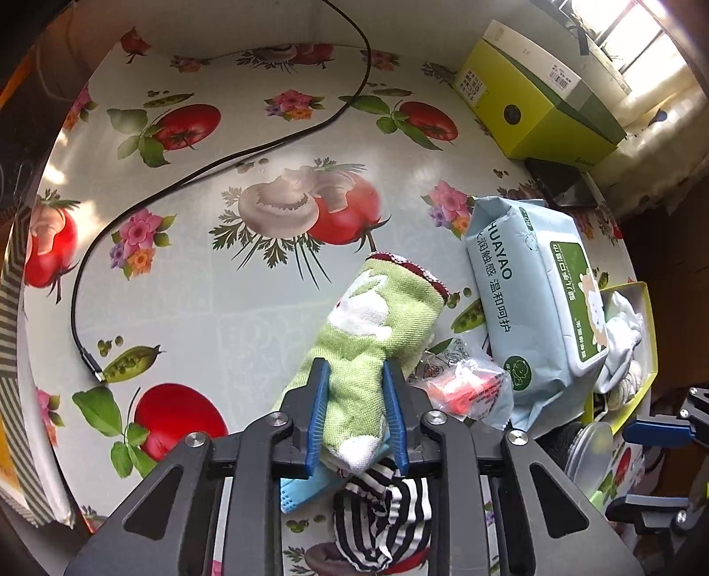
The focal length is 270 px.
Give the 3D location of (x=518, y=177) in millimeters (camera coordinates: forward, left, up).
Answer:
(251, -192, 138)

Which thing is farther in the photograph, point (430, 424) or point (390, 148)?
point (390, 148)

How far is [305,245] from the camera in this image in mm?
174

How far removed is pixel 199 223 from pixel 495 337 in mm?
221

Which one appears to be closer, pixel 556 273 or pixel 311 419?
pixel 311 419

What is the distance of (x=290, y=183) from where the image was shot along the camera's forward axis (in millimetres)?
185

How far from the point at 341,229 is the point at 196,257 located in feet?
0.331

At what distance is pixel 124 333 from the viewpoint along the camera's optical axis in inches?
5.23

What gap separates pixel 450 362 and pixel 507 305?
6.0cm

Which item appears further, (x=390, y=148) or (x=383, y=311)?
(x=390, y=148)

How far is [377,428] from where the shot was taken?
102mm

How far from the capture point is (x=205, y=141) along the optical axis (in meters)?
0.180

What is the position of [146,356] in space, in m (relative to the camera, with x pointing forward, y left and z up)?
(0.134, 0.131, -0.037)

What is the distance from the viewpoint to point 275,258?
0.550ft

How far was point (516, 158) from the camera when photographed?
26.0 centimetres

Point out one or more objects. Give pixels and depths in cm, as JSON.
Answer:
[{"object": "wipes pack", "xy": [531, 296], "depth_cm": 14.2}, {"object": "blue face mask", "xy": [305, 489], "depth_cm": 11.4}]

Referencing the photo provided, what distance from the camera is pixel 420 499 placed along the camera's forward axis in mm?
117

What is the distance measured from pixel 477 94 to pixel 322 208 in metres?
0.278
